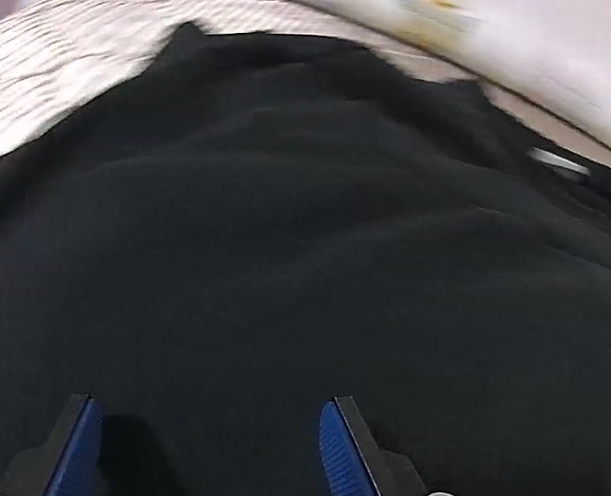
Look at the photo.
depth from camera for pixel (343, 390)

15.6 centimeters

Tell me how far into the scene pixel (272, 94) sits, measured from the camera.

26.7 centimeters

In terms of distance to the camera, which is greater: pixel (540, 252) or pixel (589, 167)?

Pixel (589, 167)

